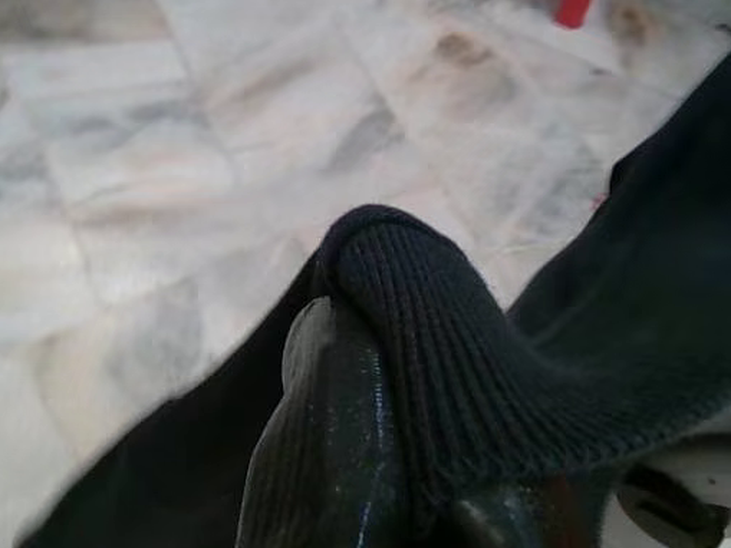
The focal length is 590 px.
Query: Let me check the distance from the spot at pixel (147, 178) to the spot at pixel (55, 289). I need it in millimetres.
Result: roughly 229 millimetres
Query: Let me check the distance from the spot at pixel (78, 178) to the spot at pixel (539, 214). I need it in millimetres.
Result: roughly 779 millimetres
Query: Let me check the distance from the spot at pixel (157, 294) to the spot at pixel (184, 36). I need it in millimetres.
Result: roughly 543 millimetres
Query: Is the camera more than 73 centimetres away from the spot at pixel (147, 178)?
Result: Yes
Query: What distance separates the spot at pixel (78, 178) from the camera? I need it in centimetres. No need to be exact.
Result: 92 centimetres from the camera.
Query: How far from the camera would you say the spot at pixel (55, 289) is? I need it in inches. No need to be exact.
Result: Its depth is about 33 inches.
